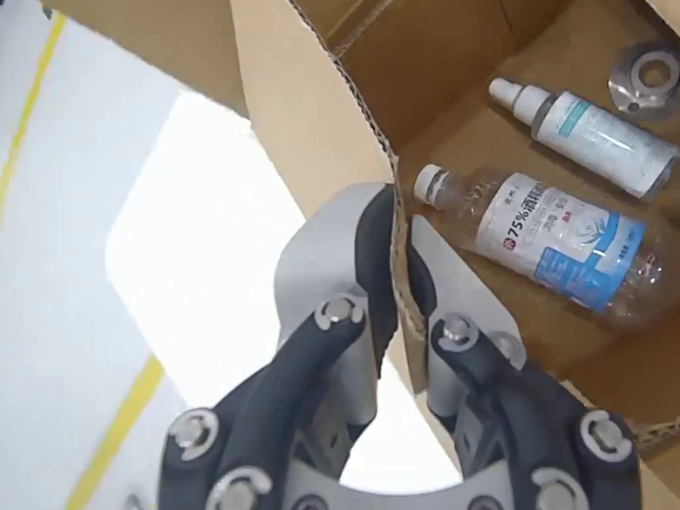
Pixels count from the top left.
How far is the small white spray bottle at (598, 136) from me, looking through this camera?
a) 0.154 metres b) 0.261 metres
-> b
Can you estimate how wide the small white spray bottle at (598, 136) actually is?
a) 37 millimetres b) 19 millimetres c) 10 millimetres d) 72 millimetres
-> a
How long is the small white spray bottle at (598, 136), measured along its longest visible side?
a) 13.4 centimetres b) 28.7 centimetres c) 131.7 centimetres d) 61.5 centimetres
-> a
